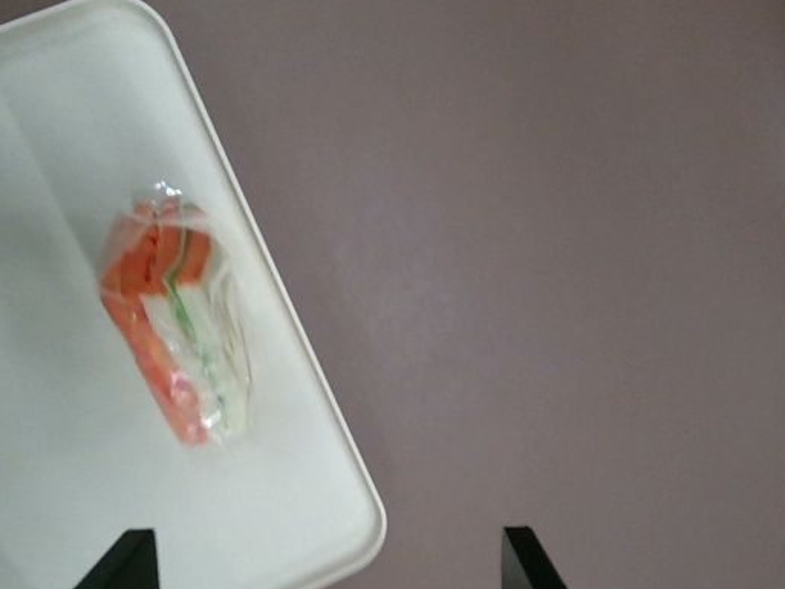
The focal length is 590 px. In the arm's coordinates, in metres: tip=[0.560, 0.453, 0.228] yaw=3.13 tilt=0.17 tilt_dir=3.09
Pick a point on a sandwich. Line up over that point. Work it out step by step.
Sandwich: at (176, 338)
Where the gripper would land: (299, 368)
Offset right in the picture ≈ -0.064 m
Offset up in the picture ≈ 0.031 m
Picture right, in the arm's axes = (cos(yaw), sin(yaw)) = (cos(3.13), sin(3.13)) = (-1.000, 0.012)
Picture up, in the arm's axes = (-sin(yaw), cos(yaw)) = (-0.012, -1.000)
Move = offset right * picture right + offset up * picture up = -0.064 * (-1.000, 0.012) + 0.031 * (-0.012, -1.000) = (0.064, -0.032) m
Goal = tip + move = (0.560, 0.453) + (0.064, -0.032) = (0.624, 0.421) m
Distance to move = sqrt(0.064^2 + (-0.032)^2) = 0.072 m
Lined up to begin with (within 0.02 m)? 0.072 >= 0.02, so no
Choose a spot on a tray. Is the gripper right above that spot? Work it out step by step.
Tray: at (0, 193)
Where the gripper would land: (299, 368)
Offset right in the picture ≈ -0.166 m
Offset up in the picture ≈ 0.111 m
Picture right, in the arm's axes = (cos(yaw), sin(yaw)) = (cos(3.13), sin(3.13)) = (-1.000, 0.012)
Picture up, in the arm's axes = (-sin(yaw), cos(yaw)) = (-0.012, -1.000)
Move = offset right * picture right + offset up * picture up = -0.166 * (-1.000, 0.012) + 0.111 * (-0.012, -1.000) = (0.165, -0.113) m
Goal = tip + move = (0.560, 0.453) + (0.165, -0.113) = (0.725, 0.340) m
Distance to move = sqrt(0.165^2 + (-0.113)^2) = 0.200 m
Lined up (within 0.02 m)? 0.200 >= 0.02, so no
